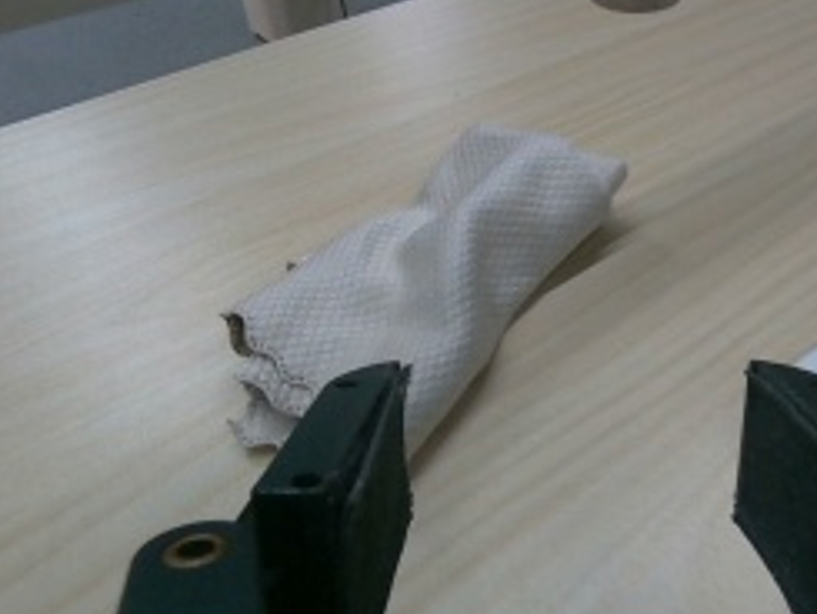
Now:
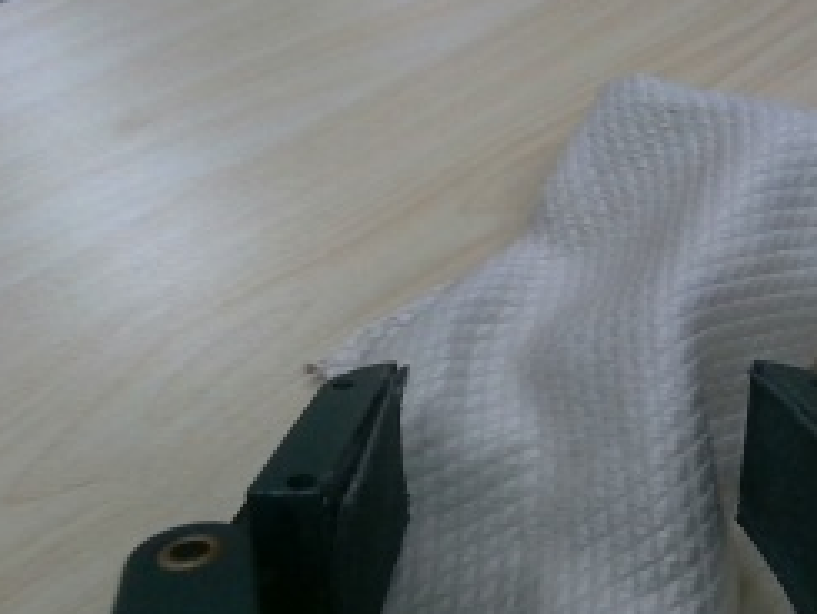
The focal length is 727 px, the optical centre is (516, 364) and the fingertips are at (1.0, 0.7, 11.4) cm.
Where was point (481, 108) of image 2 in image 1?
[404, 153]
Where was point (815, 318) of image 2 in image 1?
[555, 244]
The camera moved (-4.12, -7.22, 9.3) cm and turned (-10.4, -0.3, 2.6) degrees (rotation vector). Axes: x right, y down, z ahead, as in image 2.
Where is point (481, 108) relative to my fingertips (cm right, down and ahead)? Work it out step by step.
Same point in image 1: (404, 153)
Lens distortion: small
Corrected for the turn = (404, 153) rotated by (10.4, 0.3, -2.6) degrees = (387, 6)
Disparity in y = 6 - 108 = -102 px
Pixels from centre = 6 - 364 = -358 px
Depth = (focal length × move down - pixels from centre × move ahead) / disparity = (727 × (-7.22) - (-358) × 9.3) / (-102) = (-5248.94 - (-3329.4)) / (-102) = -1919.54 / (-102) = 18.8 cm
Right of the camera = (x - centre x) × depth / focal length = (481 - 516) × 18.8 / 727 = -0.9 cm
Down from the camera = (y - centre y) × depth / focal length = (108 - 364) × 18.8 / 727 = -6.6 cm
Offset = (right, down, depth) - fingertips = (-0.9, -6.6, 18.8) - (1.0, 0.7, 11.4) = (-1.9, -7.3, 7.4) cm
Between the fingers? no
